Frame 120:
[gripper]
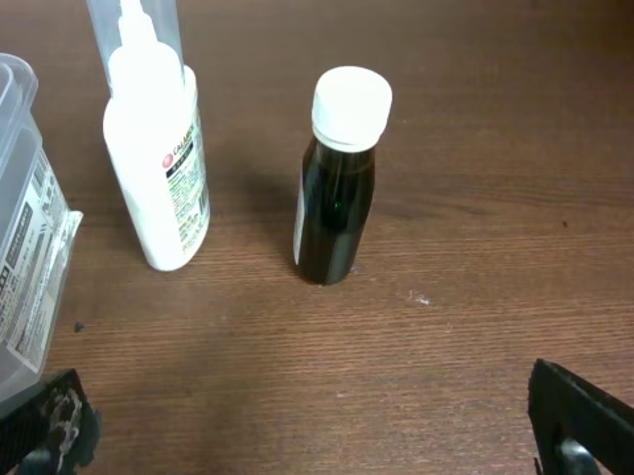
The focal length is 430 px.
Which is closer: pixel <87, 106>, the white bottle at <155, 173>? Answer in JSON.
{"estimate": "white bottle at <155, 173>"}

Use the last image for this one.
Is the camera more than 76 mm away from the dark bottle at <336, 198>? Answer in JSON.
{"estimate": true}

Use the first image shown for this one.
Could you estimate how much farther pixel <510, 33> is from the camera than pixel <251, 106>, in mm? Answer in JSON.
{"estimate_mm": 115}

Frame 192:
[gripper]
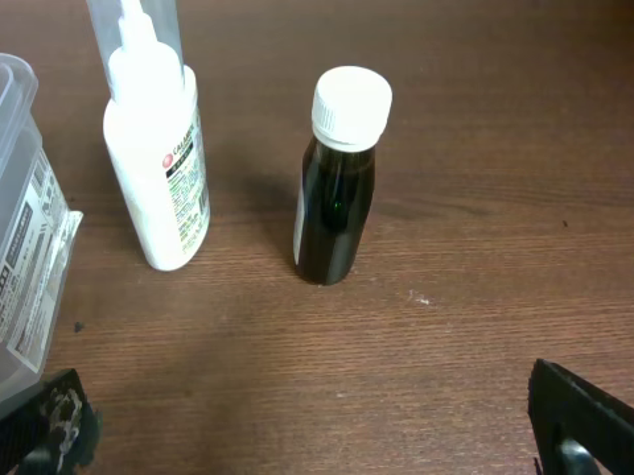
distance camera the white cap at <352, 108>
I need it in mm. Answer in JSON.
{"estimate_mm": 162}

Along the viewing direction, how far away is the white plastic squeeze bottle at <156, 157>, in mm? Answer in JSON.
{"estimate_mm": 170}

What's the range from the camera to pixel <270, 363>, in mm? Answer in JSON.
{"estimate_mm": 210}

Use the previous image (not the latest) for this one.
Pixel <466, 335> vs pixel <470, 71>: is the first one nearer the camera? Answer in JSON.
{"estimate": true}

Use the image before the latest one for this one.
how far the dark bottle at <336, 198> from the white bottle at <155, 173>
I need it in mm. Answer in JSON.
{"estimate_mm": 78}

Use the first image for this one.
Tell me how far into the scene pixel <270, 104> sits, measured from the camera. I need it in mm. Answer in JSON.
{"estimate_mm": 335}

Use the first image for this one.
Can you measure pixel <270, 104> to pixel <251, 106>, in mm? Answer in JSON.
{"estimate_mm": 15}

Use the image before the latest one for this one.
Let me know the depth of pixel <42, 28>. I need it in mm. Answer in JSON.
{"estimate_mm": 371}

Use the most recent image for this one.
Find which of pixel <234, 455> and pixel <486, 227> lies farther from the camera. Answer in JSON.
{"estimate": "pixel <486, 227>"}

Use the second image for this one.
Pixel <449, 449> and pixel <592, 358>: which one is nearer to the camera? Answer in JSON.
{"estimate": "pixel <449, 449>"}

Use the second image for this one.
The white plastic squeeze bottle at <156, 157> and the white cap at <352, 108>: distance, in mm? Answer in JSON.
{"estimate_mm": 80}

